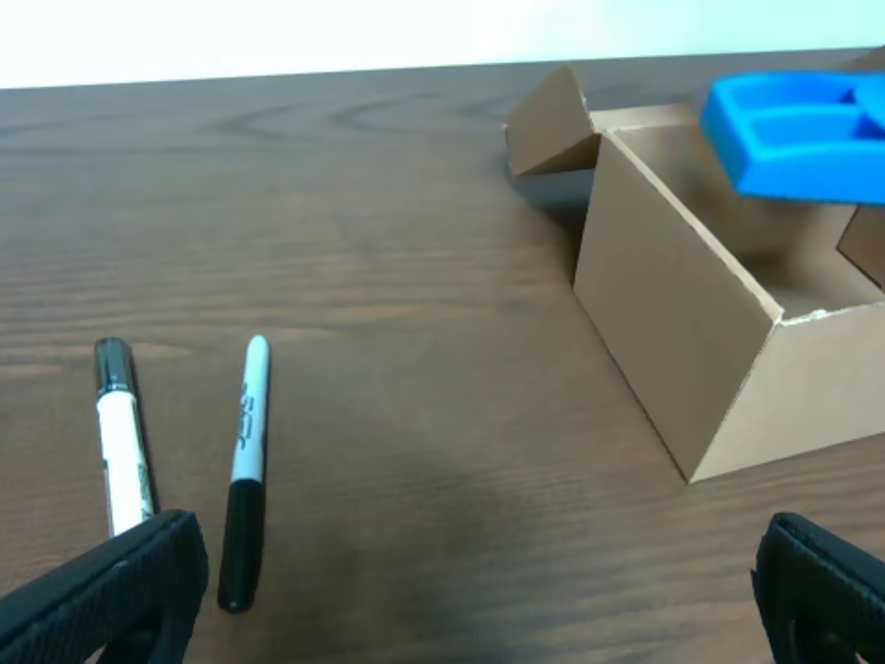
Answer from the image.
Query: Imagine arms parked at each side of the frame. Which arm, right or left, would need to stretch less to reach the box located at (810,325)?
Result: Right
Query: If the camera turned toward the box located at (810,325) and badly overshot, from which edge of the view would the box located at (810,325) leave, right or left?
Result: Left
